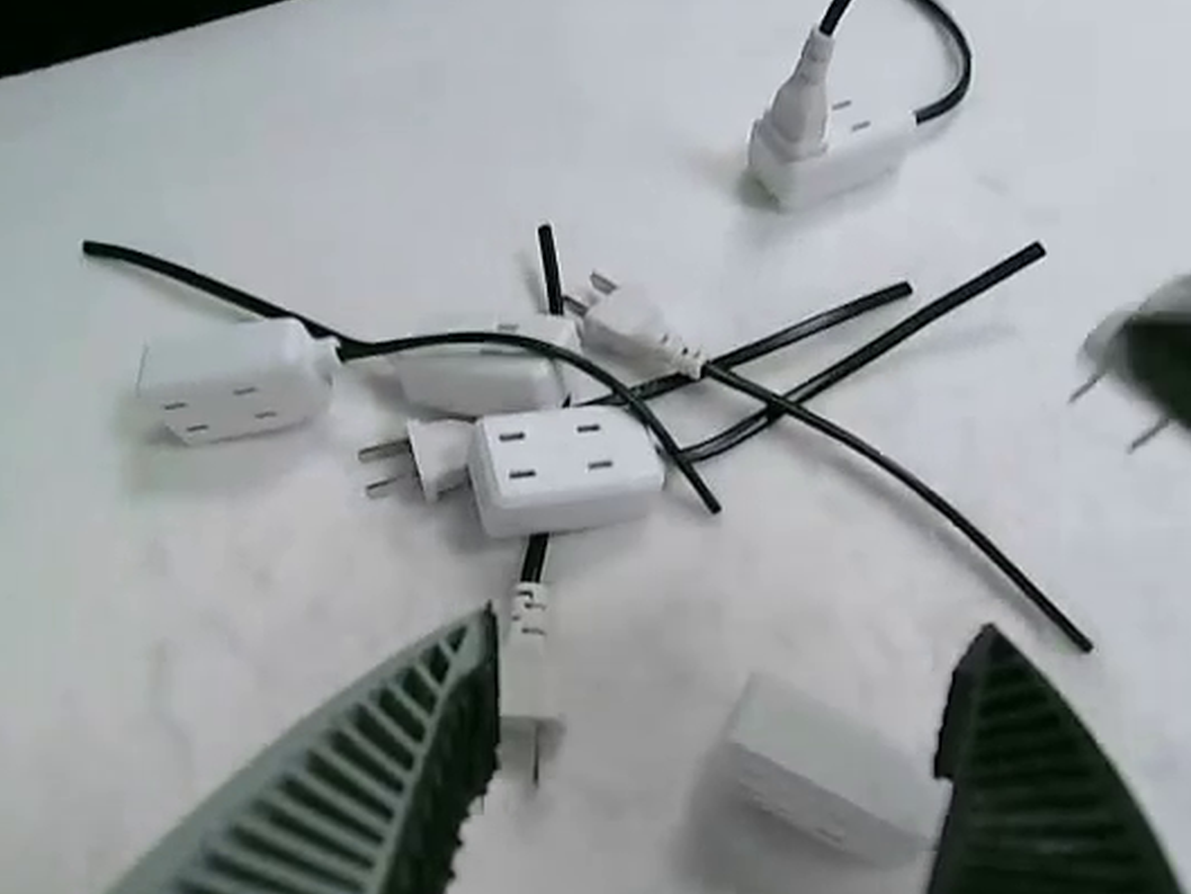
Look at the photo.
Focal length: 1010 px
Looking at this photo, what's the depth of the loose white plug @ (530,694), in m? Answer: 0.252 meters
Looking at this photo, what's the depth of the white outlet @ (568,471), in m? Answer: 0.264 meters
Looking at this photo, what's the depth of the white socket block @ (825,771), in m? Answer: 0.219 meters
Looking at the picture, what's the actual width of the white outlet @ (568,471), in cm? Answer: 3.3 centimeters
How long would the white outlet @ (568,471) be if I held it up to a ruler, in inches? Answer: 2.0 inches
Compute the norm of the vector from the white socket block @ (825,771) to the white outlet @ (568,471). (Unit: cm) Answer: 9.5 centimeters
